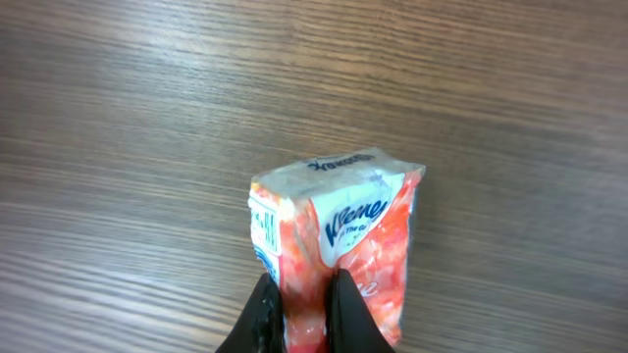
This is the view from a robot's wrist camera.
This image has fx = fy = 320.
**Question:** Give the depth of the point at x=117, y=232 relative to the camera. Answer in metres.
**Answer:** 0.176 m

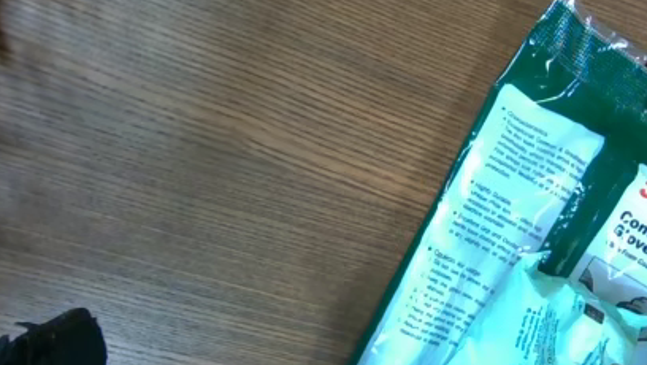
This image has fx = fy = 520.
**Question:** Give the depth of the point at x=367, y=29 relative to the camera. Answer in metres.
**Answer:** 0.223 m

